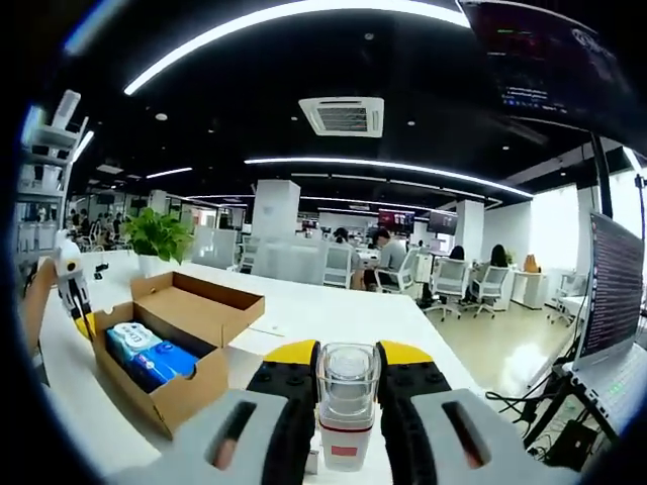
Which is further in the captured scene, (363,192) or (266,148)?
(363,192)

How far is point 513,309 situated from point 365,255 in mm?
3070

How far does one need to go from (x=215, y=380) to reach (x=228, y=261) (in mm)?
1840

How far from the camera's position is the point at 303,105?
6.654 feet

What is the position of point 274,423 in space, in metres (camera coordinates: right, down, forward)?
(-0.019, 0.050, 0.042)

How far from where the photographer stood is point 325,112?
217.0cm

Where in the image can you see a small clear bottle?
(347, 404)

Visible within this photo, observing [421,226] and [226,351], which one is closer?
[226,351]

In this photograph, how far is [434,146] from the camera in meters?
2.80

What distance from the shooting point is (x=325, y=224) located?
4.06m

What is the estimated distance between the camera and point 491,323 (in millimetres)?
2379

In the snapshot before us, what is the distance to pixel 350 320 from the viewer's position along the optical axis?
67.9 cm

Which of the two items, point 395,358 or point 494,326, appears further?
point 494,326

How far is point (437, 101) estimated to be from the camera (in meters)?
1.81

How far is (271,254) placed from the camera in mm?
1252

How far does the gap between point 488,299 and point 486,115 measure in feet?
9.45

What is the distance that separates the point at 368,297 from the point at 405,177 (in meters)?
3.73

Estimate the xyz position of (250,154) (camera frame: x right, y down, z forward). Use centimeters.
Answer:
(-177.8, -180.8, 361.3)
